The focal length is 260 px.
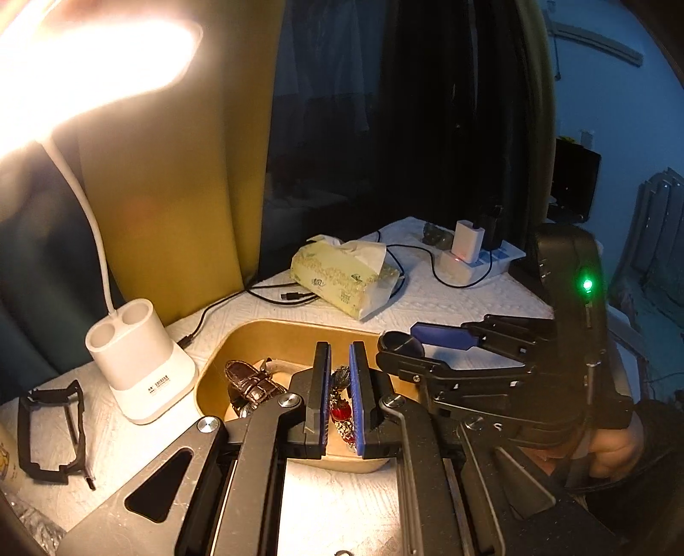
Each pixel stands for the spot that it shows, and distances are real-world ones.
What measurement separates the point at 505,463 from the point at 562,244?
0.274 feet

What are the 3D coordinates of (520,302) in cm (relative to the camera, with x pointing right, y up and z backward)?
(28.2, -3.5, -33.9)

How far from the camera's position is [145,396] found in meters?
0.189

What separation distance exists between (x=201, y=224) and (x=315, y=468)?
0.878 feet

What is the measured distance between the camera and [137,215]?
0.209 meters

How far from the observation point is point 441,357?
0.264 meters

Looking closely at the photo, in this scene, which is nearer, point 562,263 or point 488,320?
point 562,263

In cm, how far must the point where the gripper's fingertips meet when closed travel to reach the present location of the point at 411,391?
9.5

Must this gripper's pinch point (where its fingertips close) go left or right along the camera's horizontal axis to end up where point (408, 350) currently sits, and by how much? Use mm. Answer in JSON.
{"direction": "right", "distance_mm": 53}

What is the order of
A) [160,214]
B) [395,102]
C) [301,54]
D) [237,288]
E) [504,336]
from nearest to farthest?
[504,336]
[160,214]
[237,288]
[301,54]
[395,102]

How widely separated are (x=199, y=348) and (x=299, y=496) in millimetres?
198

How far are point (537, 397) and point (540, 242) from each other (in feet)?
0.257

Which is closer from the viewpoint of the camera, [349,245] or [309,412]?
[309,412]

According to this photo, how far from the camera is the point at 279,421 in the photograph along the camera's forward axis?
6.9cm

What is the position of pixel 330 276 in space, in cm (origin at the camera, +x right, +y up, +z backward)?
(-1.0, 0.4, -30.8)

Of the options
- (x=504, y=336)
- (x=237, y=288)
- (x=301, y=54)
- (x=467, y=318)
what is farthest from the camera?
(x=301, y=54)

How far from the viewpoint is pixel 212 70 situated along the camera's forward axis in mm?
167

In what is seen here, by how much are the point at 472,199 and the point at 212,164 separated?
0.898m

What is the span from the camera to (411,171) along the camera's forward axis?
880 mm

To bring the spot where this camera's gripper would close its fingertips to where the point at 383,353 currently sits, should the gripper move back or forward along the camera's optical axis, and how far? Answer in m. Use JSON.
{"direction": "forward", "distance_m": 0.048}

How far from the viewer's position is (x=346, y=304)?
30.3cm

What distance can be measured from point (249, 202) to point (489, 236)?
15.25 inches

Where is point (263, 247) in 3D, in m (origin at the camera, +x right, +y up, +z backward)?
(-0.120, 0.051, -0.408)

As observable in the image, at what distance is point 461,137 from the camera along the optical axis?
2.518ft

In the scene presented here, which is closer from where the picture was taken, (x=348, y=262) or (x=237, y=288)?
(x=348, y=262)

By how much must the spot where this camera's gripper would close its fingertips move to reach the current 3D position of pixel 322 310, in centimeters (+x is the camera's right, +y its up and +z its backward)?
(-2.0, -0.4, -20.3)

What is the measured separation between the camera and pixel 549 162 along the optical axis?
604mm
